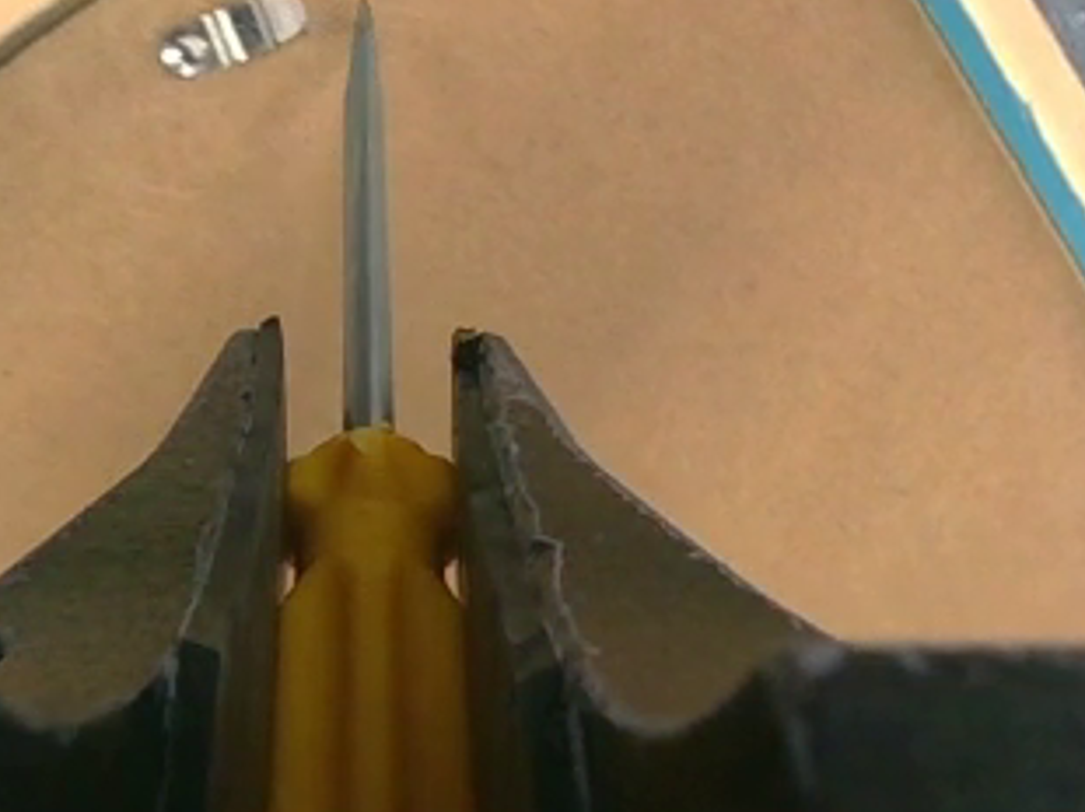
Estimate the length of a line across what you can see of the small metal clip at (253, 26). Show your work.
True size ≈ 2.1 cm
Endpoints: (163, 59), (305, 8)
Size in the image = √((305 − 163)² + (59 − 8)²) = 151 px
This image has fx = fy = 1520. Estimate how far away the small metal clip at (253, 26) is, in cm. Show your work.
Depth = focal length × true size / size in the image = 1520 × 2.1 / 151 = 21.1 cm
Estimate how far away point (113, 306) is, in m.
0.204
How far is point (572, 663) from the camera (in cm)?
7.1
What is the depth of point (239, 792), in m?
0.075
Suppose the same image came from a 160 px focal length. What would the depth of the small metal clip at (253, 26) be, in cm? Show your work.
Depth = focal length × true size / size in the image = 160 × 2.1 / 151 = 2.2 cm
